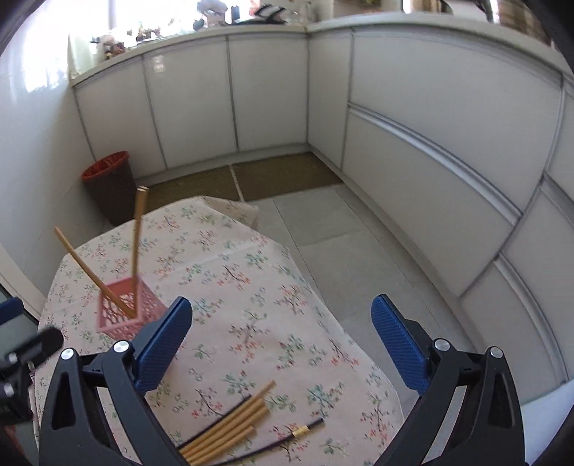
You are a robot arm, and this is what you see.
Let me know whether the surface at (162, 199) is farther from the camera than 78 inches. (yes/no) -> No.
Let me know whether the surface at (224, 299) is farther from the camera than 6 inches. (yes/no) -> Yes.
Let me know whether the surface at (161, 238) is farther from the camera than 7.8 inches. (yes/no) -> Yes.
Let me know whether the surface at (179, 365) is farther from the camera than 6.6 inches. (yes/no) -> Yes.
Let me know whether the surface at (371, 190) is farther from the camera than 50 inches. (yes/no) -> No.
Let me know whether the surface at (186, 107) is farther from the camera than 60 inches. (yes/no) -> No.
